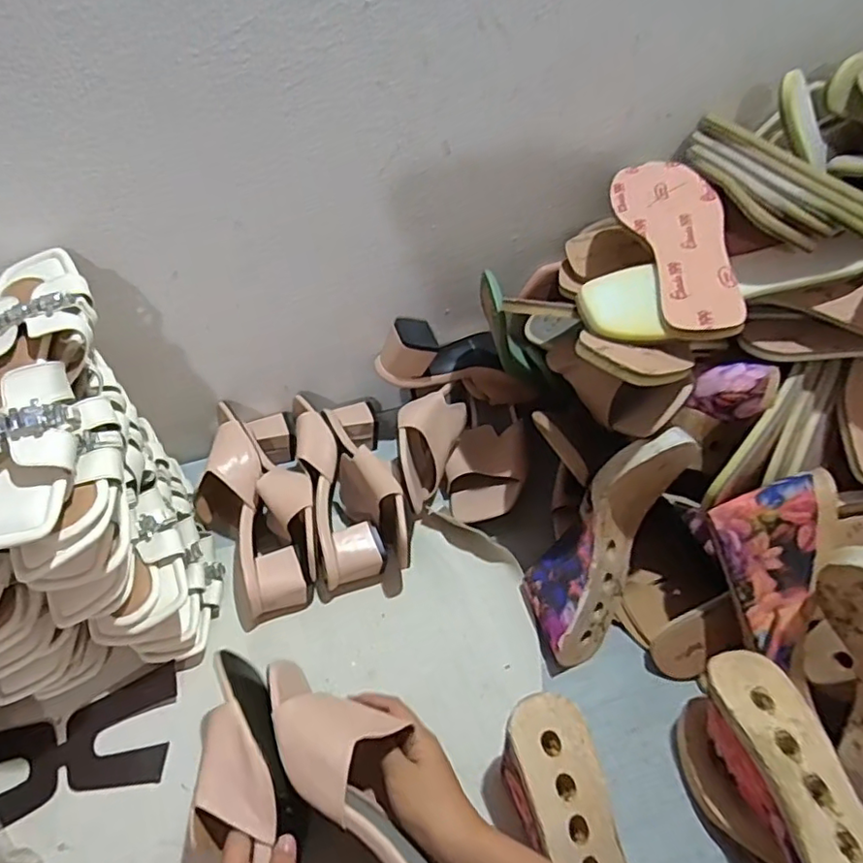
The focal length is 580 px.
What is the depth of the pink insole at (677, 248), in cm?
52.4
